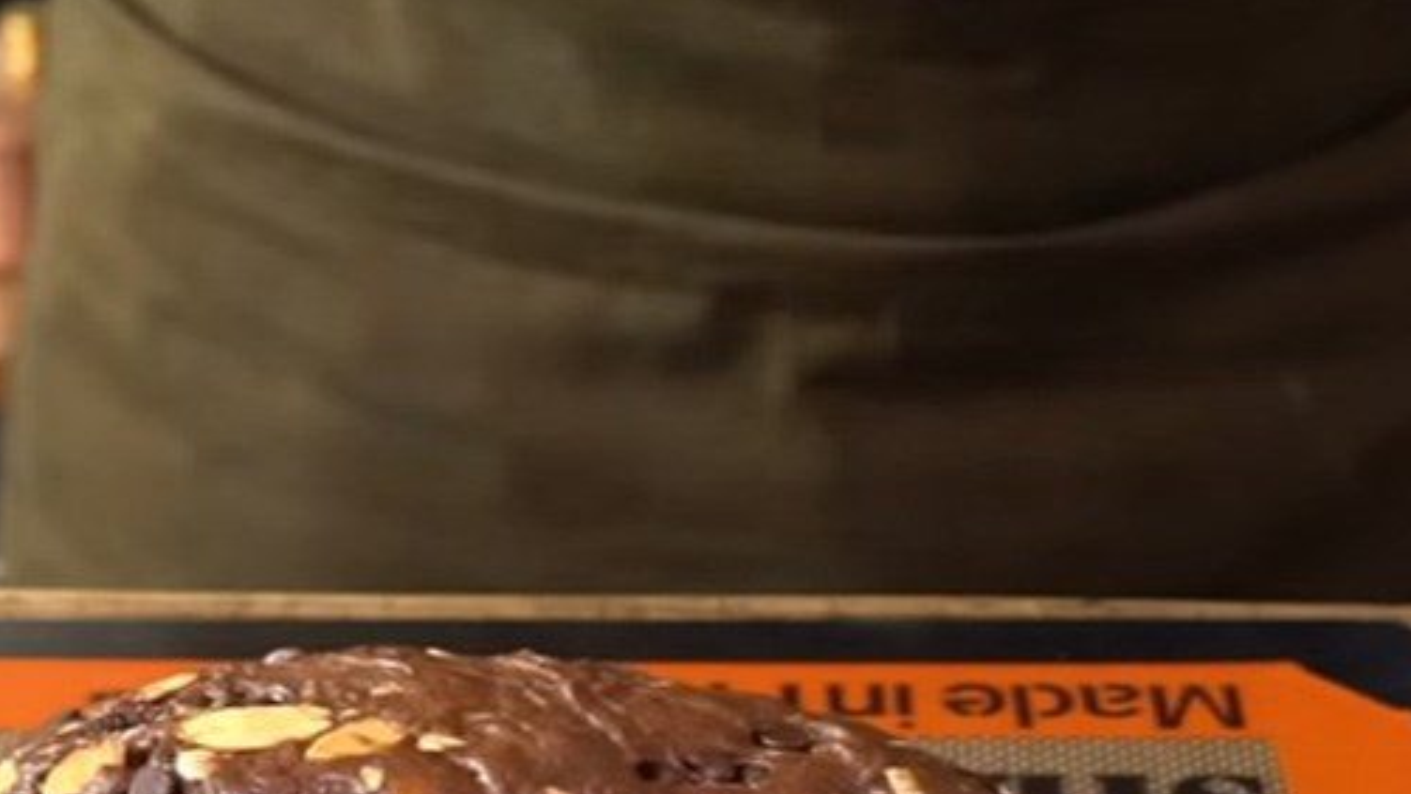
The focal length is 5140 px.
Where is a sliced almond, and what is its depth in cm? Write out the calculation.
Position in the image: (252, 727)
Edges: (178, 733), (330, 725)
Apparent size = √((330 - 178)² + (733 - 725)²) = 152 px
True size ≈ 2.5 cm
Distance from the camera = focal length × true size / apparent size = 5140 × 2.5 / 152 = 84.5 cm
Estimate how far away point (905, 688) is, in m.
0.946
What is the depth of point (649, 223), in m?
1.070
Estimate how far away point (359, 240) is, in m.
1.091
